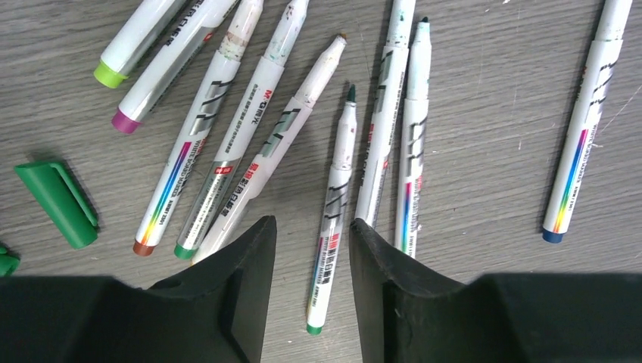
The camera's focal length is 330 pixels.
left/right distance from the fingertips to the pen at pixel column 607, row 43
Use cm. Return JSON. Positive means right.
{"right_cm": 12.4}
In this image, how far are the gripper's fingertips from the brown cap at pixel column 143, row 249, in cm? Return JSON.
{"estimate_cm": 7.8}
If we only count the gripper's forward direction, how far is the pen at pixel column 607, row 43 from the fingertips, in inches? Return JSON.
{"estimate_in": 1.9}
